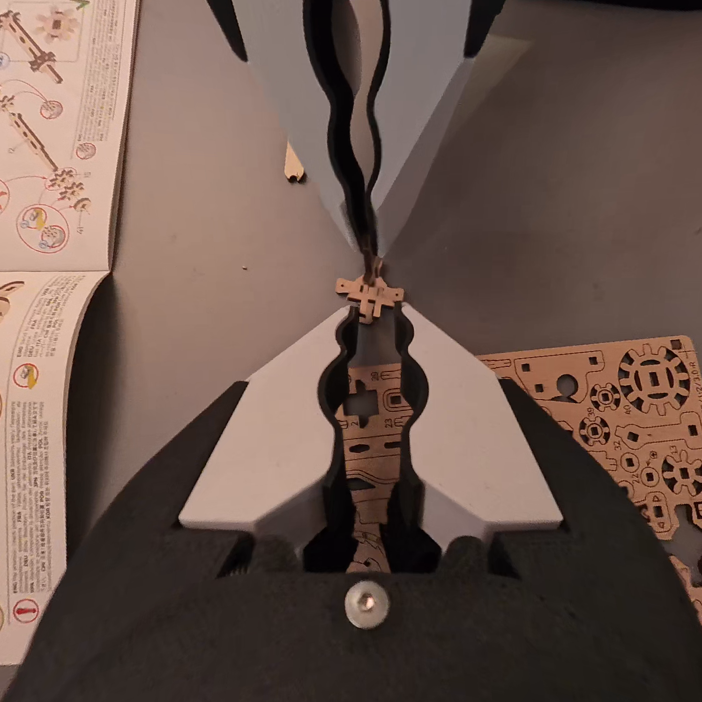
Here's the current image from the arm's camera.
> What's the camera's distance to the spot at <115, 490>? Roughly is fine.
0.16m
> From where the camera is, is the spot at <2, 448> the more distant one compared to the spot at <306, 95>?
yep
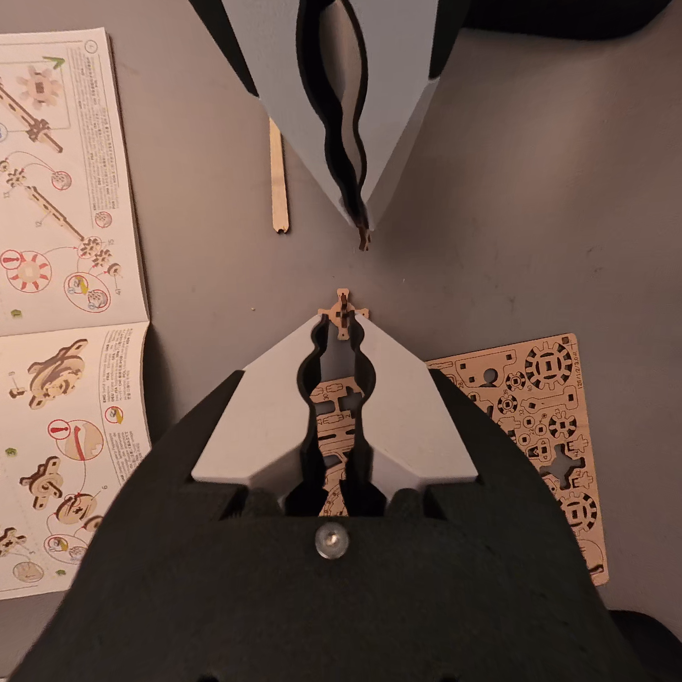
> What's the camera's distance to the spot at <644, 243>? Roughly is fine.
0.18m
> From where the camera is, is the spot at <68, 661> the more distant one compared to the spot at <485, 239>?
nope
